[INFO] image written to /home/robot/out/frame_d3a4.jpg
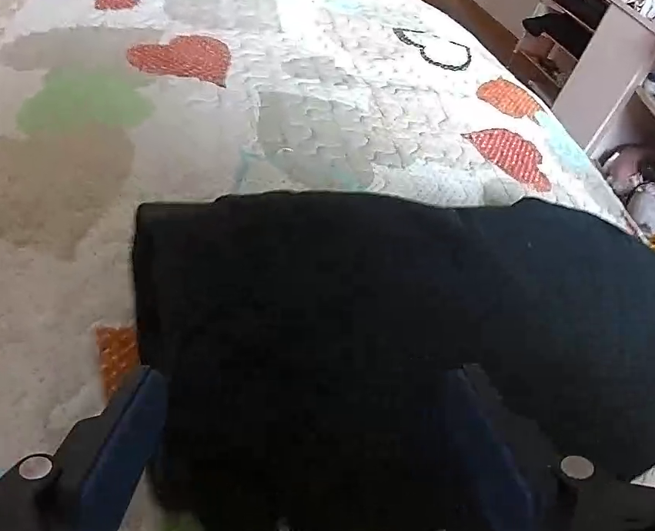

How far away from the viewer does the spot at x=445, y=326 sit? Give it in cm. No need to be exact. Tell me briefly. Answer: Around 22 cm.
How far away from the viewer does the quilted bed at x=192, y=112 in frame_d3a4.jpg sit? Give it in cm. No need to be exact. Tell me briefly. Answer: Somewhere near 32 cm.
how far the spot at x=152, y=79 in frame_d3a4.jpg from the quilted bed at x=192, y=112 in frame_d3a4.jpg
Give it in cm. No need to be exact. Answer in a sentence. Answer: It's about 6 cm.
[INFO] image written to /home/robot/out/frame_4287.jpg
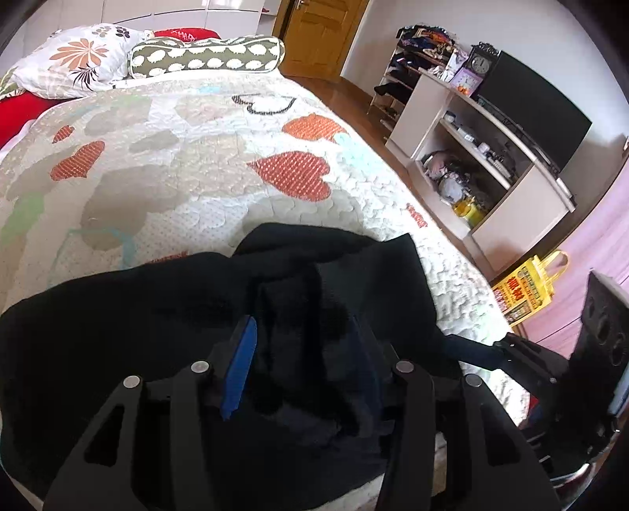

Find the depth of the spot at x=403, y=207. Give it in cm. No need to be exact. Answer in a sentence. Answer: The camera is 30 cm from the spot at x=403, y=207.
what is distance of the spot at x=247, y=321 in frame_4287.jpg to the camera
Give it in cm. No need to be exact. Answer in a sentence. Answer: The depth is 10 cm.
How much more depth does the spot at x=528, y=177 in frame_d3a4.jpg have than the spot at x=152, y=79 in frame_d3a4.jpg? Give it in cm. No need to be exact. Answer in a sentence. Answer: It's 7 cm farther away.
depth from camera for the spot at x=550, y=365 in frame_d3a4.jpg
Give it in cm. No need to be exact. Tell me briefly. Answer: 24 cm from the camera.
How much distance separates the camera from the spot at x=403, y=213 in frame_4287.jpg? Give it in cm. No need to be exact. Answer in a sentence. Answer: Its depth is about 29 cm.
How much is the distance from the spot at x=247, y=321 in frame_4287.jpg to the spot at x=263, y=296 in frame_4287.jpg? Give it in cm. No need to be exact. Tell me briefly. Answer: Around 3 cm.
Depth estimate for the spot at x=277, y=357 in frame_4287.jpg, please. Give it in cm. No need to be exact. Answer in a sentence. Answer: It's 13 cm away.
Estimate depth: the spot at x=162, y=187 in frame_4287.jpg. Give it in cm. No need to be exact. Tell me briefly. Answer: Roughly 21 cm.
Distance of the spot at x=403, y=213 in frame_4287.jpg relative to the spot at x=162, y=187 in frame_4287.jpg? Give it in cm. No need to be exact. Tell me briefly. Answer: Close to 28 cm.
